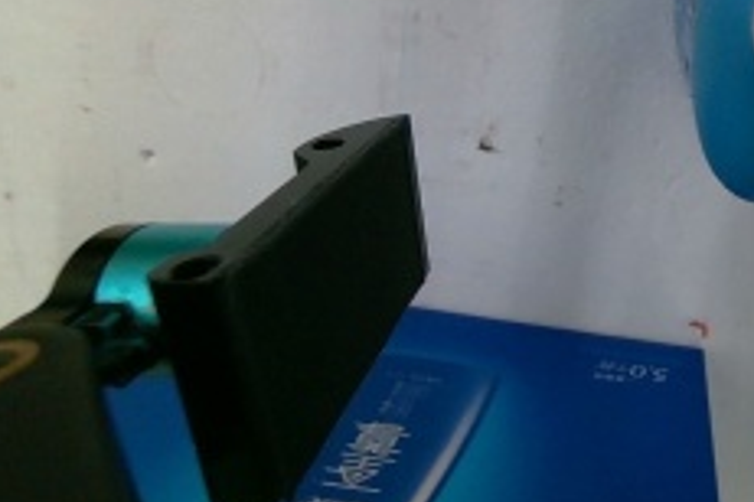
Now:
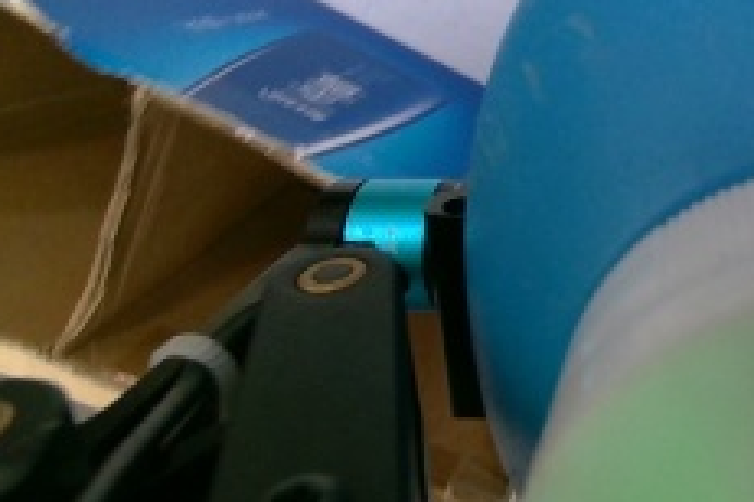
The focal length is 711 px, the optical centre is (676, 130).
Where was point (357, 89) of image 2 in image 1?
[400, 429]
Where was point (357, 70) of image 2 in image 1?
[394, 397]
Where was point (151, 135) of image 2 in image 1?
out of view
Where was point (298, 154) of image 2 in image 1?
out of view
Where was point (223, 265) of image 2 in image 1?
out of view
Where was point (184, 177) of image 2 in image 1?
out of view
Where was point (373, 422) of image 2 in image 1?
on the gripper
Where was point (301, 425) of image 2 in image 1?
on the gripper
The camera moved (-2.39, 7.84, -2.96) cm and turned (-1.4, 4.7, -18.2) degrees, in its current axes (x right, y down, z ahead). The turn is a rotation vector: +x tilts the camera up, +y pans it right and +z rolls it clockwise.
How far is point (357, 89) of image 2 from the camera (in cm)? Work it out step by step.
Match in image 1: (400, 429)
Lens distortion: small
With the camera's turn undone = (400, 429) rotated by (1.4, -4.7, 18.2) degrees = (253, 308)
Shift in y = 308 - 89 = 219 px
Pixels from centre = 308 - 130 = 178 px
Depth = (focal length * move down - pixels from centre * move ahead) / shift = (711 * 7.84 - 178 * (-2.96)) / 219 = (5574.24 - (-526.88)) / 219 = 6101.12 / 219 = 27.9 cm
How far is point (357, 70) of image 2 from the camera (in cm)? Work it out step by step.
Match in image 1: (394, 397)
Lens distortion: small
With the camera's turn undone = (394, 397) rotated by (1.4, -4.7, 18.2) degrees = (257, 274)
Shift in y = 274 - 70 = 204 px
Pixels from centre = 274 - 130 = 144 px
Depth = (focal length * move down - pixels from centre * move ahead) / shift = (711 * 7.84 - 144 * (-2.96)) / 204 = (5574.24 - (-426.24)) / 204 = 6000.48 / 204 = 29.4 cm
